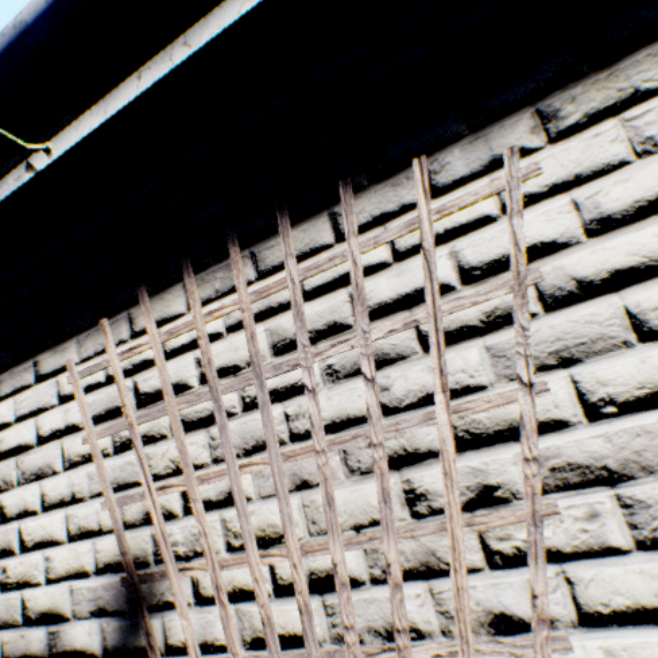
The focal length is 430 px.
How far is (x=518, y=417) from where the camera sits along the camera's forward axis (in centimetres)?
89

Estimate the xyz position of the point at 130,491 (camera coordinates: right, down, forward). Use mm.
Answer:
(-617, 506, 1270)

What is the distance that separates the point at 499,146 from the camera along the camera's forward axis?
3.43 feet

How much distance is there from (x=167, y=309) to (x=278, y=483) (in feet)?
2.21

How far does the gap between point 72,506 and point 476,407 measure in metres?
1.32

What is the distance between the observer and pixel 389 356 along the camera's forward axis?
103 centimetres

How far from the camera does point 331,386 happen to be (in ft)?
3.54

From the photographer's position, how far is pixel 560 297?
92cm

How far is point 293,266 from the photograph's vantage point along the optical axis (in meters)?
1.17

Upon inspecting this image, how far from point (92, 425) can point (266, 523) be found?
0.71 meters

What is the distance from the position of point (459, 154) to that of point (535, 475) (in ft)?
2.44

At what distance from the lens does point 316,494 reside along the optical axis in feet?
3.38

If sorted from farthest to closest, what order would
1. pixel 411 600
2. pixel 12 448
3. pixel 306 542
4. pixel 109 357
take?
pixel 12 448 > pixel 109 357 > pixel 306 542 > pixel 411 600

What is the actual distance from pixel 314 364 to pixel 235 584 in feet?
2.00

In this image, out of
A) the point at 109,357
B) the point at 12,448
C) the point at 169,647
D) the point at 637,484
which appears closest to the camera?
the point at 637,484

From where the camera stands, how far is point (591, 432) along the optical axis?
2.75 feet

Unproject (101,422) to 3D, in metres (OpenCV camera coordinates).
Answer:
(-0.76, 0.32, 1.38)

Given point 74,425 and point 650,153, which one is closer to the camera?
point 650,153

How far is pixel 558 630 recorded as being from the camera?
2.56 ft

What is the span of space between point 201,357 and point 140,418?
278 mm

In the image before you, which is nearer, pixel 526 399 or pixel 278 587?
pixel 526 399

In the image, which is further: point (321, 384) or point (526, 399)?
point (321, 384)

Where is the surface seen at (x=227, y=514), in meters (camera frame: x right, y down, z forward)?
(-0.28, 0.50, 1.12)
